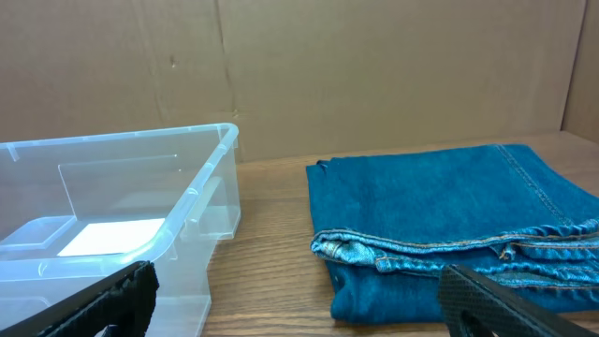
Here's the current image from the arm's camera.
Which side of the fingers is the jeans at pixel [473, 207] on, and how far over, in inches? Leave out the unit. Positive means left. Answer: -7.6
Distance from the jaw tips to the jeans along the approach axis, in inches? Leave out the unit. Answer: 8.4
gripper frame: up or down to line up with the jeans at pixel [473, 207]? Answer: down
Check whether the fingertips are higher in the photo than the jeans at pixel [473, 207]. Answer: no
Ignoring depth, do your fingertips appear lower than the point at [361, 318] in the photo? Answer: no
